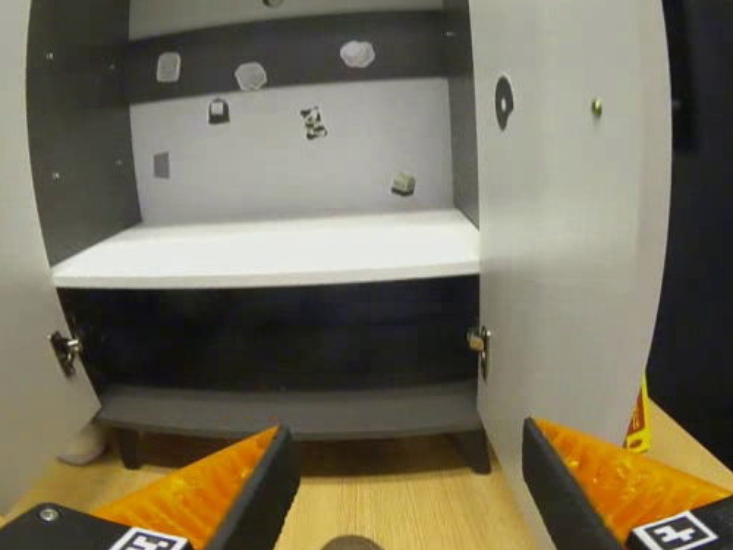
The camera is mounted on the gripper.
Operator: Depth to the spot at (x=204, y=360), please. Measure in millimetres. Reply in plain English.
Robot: From the lens, the spot at (x=204, y=360) is about 641 millimetres away.
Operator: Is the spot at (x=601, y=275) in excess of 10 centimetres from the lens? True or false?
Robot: true
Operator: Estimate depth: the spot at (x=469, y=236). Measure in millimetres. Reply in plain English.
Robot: The spot at (x=469, y=236) is at a depth of 541 millimetres.
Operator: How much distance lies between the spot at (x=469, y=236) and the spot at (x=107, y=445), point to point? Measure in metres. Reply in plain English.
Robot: The spot at (x=469, y=236) and the spot at (x=107, y=445) are 0.627 metres apart.
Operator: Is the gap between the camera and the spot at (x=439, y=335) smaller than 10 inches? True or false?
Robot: false
